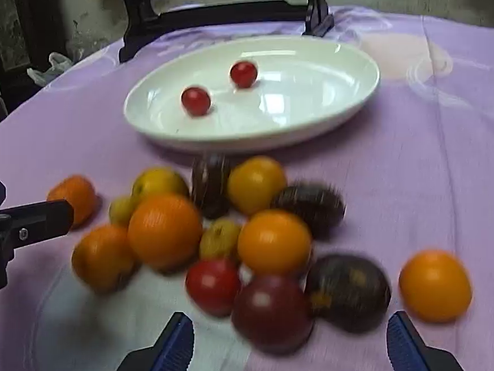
(1) Pulling the orange fruit at (435, 285) to centre it in the picture: is the trailing edge its left or right side?
A) left
B) right
Solution: B
(2) When pixel columns are numbered from the right, which object has the smaller column index, the orange fruit at (435, 285) or the dark fruit at (347, 290)?
A) the dark fruit
B) the orange fruit
Solution: B
